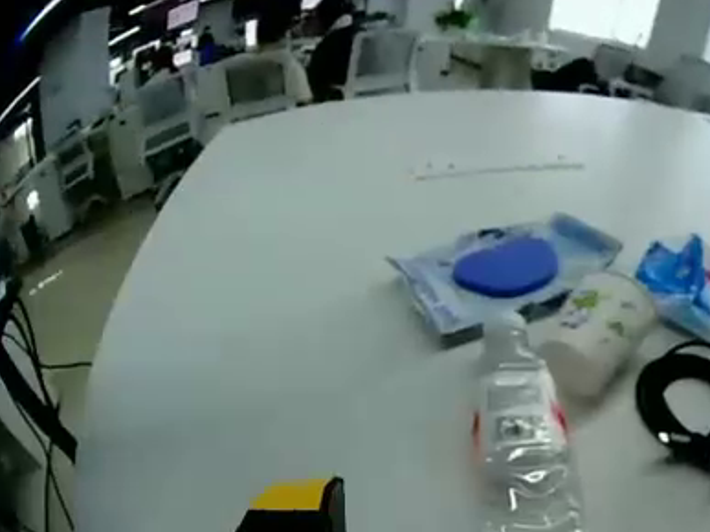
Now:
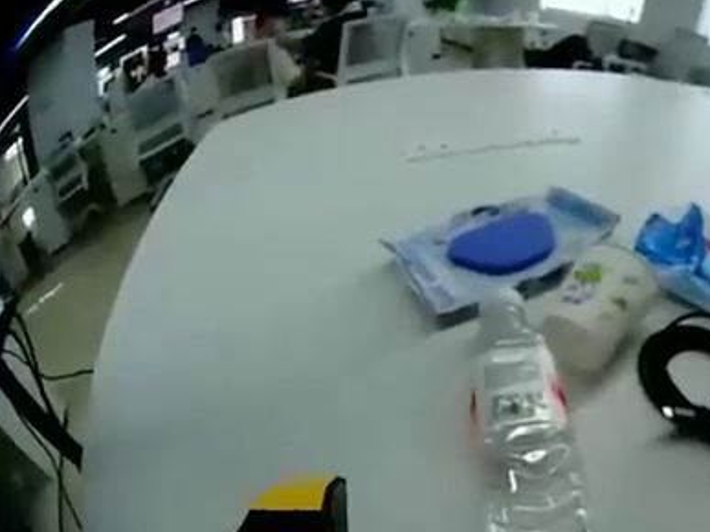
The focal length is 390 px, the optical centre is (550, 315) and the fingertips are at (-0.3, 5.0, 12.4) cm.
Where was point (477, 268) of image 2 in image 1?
[481, 291]
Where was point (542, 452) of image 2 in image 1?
[542, 472]
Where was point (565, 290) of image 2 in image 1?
[564, 315]
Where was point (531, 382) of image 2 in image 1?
[532, 405]
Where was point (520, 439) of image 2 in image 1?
[521, 459]
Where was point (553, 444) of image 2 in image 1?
[552, 465]
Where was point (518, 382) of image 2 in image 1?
[520, 405]
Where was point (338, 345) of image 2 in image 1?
[342, 359]
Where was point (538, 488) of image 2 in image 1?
[536, 508]
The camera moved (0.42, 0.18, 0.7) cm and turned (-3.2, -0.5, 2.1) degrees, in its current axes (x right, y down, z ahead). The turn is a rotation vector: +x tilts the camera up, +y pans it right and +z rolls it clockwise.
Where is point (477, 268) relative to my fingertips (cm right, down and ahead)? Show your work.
In image 1: (481, 291)
Lens distortion: small
Corrected for the turn = (481, 291) rotated by (3.2, 0.5, -2.1) degrees = (483, 272)
Shift in x = 483 - 477 = 6 px, too small to triangulate
Depth ≈ 33.5 cm
Right of the camera = (x - centre x) * depth / focal length = (477 - 550) * 33.5 / 390 = -6.3 cm
Down from the camera = (y - centre y) * depth / focal length = (268 - 315) * 33.5 / 390 = -4.0 cm
From the fingertips = (right, down, depth) - fingertips = (-6.3, -4.0, 33.5) - (-0.3, 5.0, 12.4) = (-6.0, -9.0, 21.1) cm
Between the fingers? no
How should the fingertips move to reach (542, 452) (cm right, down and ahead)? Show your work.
In image 1: (542, 472)
Lens distortion: small
Corrected for the turn = (542, 472) rotated by (3.2, 0.5, -2.1) degrees = (551, 447)
Shift in x = 551 - 542 = 9 px, too small to triangulate
Depth ≈ 18.2 cm
Right of the camera ≈ -0.4 cm
Down from the camera ≈ 6.7 cm
From the fingertips = (right, down, depth) - fingertips = (-0.4, 6.7, 18.2) - (-0.3, 5.0, 12.4) = (-0.1, 1.7, 5.8) cm
Between the fingers? no
